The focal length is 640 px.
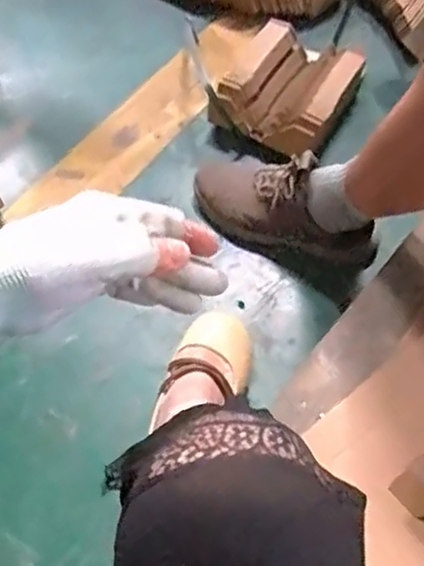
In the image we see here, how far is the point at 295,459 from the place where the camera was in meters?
0.30

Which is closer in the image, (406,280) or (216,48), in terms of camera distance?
(406,280)

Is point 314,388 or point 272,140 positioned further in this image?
point 272,140

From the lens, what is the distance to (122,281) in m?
0.40

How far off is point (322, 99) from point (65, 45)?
0.43m

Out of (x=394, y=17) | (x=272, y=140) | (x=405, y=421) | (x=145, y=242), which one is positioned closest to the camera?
(x=145, y=242)

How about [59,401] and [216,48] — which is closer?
[59,401]

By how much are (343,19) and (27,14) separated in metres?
0.52

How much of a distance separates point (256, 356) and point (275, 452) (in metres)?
0.51

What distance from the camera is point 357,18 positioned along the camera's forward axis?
109.5 centimetres

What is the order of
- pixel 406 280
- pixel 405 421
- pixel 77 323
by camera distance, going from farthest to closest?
pixel 77 323 → pixel 406 280 → pixel 405 421

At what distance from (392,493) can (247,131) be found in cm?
57.7

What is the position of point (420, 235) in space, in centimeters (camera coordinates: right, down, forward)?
(23.6, -5.3, 72.6)

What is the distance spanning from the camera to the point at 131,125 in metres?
0.99

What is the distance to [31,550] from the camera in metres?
0.66

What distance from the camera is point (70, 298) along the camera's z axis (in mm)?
331

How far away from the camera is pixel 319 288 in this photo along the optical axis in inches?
34.09

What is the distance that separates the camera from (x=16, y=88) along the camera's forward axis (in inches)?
40.39

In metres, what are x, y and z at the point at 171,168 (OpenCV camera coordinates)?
(-0.060, -0.169, 0.956)

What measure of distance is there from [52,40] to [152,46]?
16.2 cm

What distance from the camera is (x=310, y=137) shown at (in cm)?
92.1

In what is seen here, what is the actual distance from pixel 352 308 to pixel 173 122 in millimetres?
463

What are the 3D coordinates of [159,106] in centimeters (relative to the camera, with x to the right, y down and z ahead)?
(-8.5, -28.1, 103.9)
